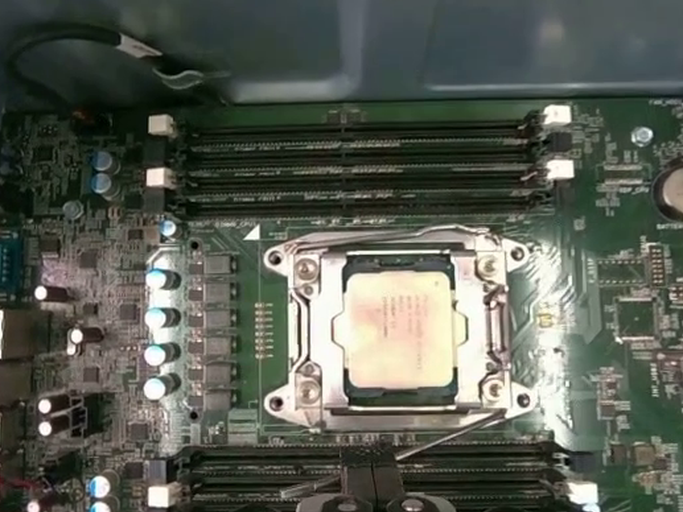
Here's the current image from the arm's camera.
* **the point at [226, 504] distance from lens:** 0.192 m
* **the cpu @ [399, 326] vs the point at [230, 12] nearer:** The point at [230, 12]
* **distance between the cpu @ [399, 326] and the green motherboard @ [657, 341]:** 0.101 m
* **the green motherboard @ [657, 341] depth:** 0.201 m
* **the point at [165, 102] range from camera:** 0.209 m
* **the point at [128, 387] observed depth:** 0.201 m
